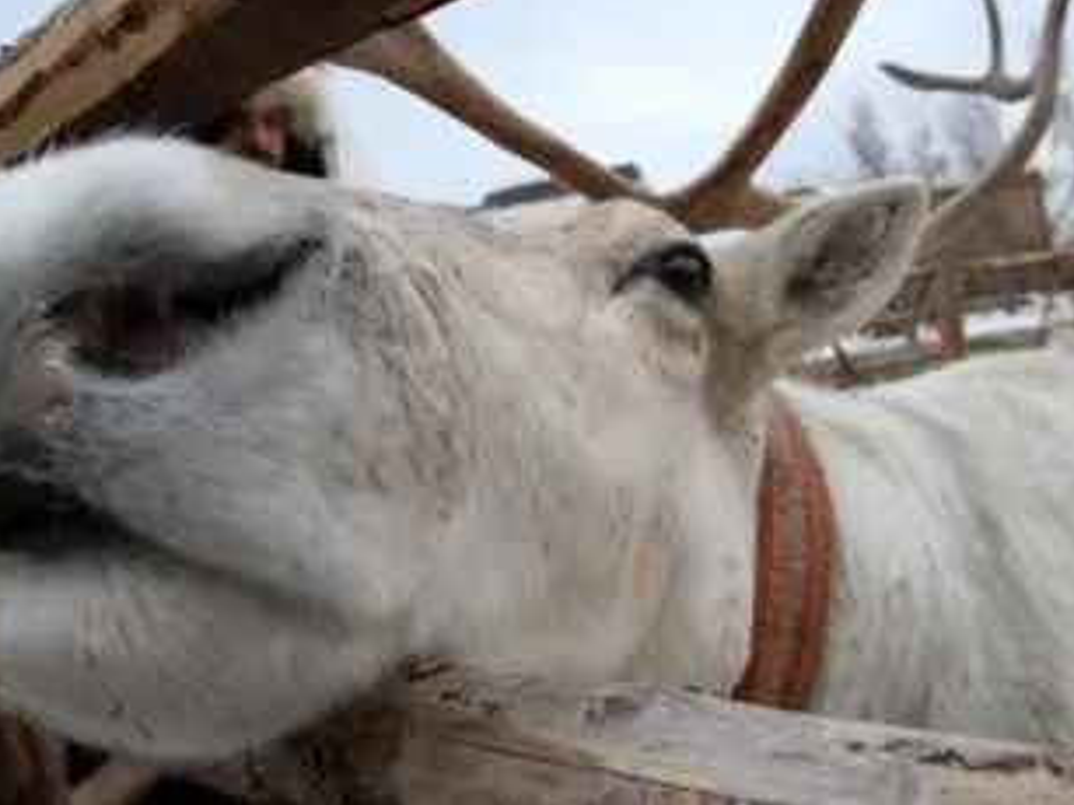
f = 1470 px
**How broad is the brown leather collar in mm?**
40 mm

